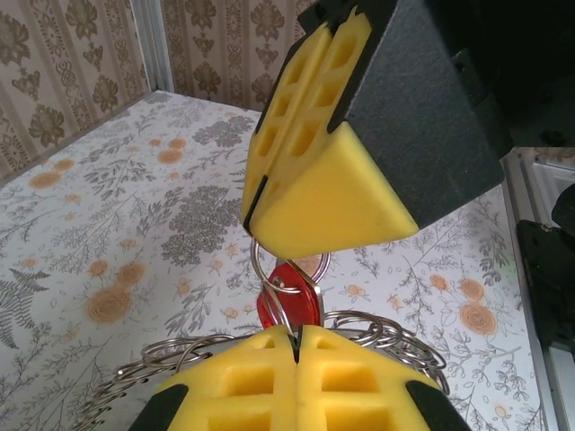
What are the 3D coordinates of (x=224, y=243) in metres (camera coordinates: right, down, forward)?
(-0.084, 0.035, 0.443)

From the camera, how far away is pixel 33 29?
525 millimetres

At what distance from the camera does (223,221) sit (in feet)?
1.550

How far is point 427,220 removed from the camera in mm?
89

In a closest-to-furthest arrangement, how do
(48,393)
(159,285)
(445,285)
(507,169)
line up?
(48,393), (159,285), (445,285), (507,169)

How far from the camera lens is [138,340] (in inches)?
13.47

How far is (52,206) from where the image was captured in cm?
47.2

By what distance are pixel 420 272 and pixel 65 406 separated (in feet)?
1.267

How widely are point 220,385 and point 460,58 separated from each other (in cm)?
9.3

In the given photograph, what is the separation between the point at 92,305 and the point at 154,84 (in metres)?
0.591

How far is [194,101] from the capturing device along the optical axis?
0.731 metres

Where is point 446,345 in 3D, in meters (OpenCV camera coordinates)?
(0.160, 0.133, 0.358)

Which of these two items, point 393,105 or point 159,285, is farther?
point 159,285

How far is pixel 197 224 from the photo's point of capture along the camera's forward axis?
0.466 meters

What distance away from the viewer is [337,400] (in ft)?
0.194

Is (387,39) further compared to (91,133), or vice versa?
(91,133)

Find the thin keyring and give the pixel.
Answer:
(257, 268)

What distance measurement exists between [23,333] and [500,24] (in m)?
0.435
